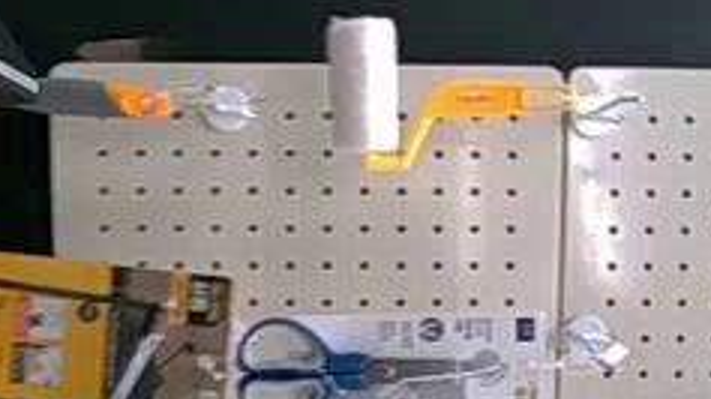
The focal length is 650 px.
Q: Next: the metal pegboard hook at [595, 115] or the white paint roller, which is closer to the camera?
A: the white paint roller
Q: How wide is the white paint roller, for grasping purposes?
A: 0.042 meters
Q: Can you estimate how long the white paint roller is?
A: 0.079 meters
